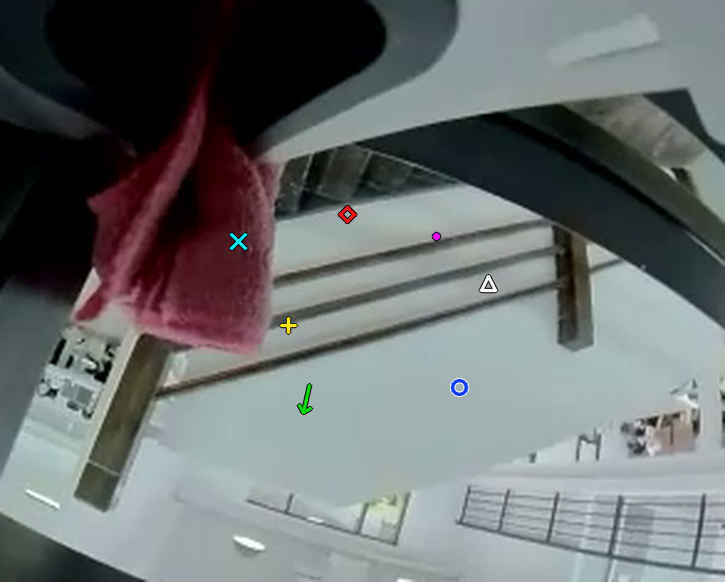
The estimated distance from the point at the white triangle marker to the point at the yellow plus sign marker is 3.2 feet.
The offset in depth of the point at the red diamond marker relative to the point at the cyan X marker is 5.2 feet.
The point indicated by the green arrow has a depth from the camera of 4.3 feet.
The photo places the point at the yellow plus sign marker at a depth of 4.6 feet.
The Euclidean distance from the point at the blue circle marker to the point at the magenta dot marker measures 2.2 feet.
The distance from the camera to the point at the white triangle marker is 6.0 feet.
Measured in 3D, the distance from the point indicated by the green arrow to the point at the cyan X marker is 4.3 feet.
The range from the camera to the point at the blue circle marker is 5.2 feet.
